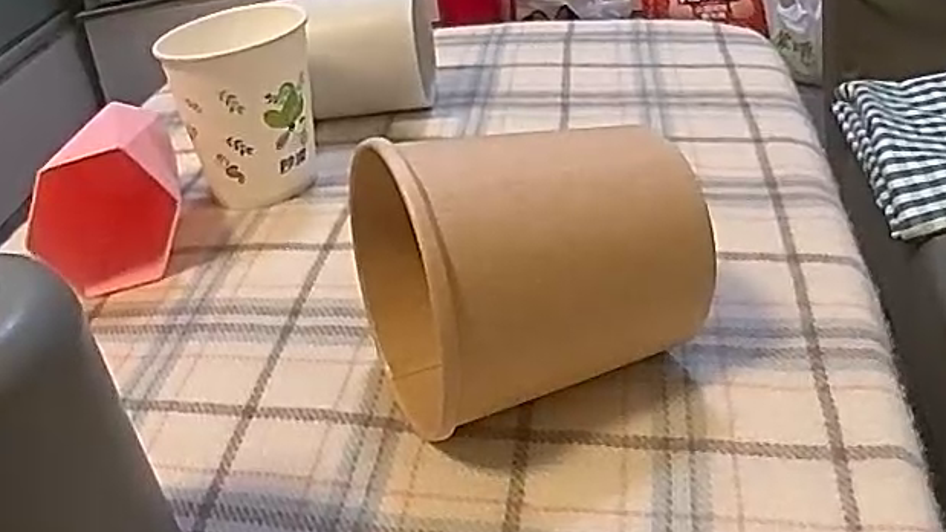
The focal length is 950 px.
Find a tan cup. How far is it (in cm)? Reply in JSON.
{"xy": [523, 265], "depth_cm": 24.1}
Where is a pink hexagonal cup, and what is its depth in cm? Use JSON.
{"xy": [107, 196], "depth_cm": 35.6}
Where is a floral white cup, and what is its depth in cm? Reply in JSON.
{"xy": [234, 72], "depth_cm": 37.3}
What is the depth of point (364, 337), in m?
0.331
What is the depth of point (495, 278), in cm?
23.9
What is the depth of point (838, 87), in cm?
91.6
